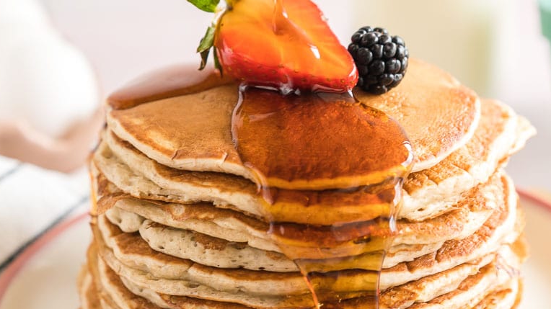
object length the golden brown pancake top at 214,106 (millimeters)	96
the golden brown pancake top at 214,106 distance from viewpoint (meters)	0.379
